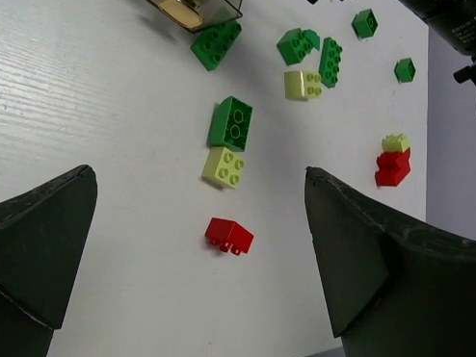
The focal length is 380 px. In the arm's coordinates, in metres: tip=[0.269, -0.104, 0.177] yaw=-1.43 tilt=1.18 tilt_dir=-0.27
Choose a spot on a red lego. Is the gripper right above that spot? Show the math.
Red lego: at (229, 236)
Going straight down, the gripper lands at: (44, 177)
Offset right in the image ≈ 0.156 m
Offset up in the image ≈ -0.051 m
Image right, in the arm's axes = (cos(yaw), sin(yaw)) = (cos(-1.43), sin(-1.43)) = (0.140, -0.990)
Image up, in the arm's axes = (-sin(yaw), cos(yaw)) = (0.990, 0.140)
Move = offset right × image right + offset up × image up = 0.156 × (0.140, -0.990) + (-0.051) × (0.990, 0.140) = (-0.029, -0.162) m
Target = tip + move = (0.269, -0.104) + (-0.029, -0.162) = (0.240, -0.266) m
Distance to move = √((-0.029)² + (-0.162)²) = 0.165 m
Lined up (within 0.02 m)? 0.165 ≥ 0.02, so no
